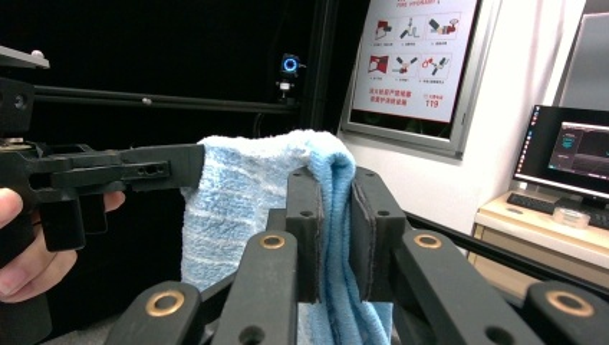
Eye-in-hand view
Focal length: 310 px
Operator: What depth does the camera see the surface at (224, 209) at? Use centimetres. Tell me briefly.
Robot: The camera is separated from the surface at (224, 209) by 17.0 centimetres.
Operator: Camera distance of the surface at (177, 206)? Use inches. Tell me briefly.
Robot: The surface at (177, 206) appears at a camera distance of 54.7 inches.
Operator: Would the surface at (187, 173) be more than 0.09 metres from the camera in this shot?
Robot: Yes
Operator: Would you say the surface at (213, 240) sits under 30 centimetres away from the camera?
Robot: Yes
